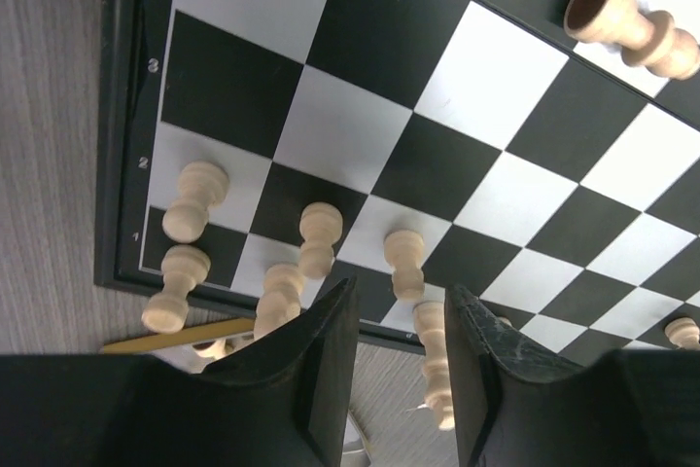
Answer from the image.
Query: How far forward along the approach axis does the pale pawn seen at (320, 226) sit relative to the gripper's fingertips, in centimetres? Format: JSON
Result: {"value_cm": 1.7}
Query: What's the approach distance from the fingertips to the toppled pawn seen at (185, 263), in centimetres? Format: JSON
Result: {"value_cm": 1.2}
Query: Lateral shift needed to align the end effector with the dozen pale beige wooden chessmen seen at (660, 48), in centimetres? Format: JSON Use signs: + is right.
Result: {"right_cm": 7.3}
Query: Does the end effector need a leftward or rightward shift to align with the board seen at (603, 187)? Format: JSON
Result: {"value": "right"}
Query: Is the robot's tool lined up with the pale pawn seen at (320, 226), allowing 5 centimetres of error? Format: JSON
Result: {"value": true}
